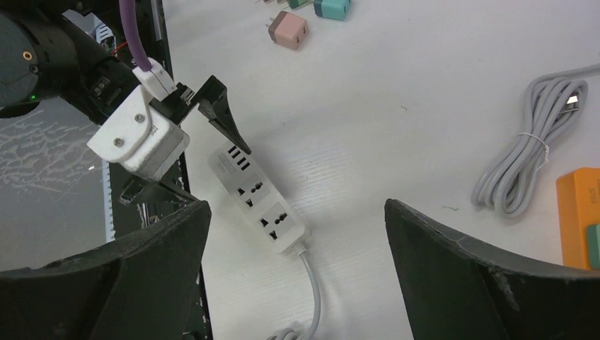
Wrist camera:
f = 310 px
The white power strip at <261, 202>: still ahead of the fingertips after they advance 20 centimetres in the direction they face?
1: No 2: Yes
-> 1
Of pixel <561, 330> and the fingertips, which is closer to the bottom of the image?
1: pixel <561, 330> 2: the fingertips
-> 1
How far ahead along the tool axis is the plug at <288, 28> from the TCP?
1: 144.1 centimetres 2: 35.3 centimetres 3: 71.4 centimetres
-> 2
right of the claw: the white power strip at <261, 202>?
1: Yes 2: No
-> 2
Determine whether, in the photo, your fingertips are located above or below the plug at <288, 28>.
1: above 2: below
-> 2
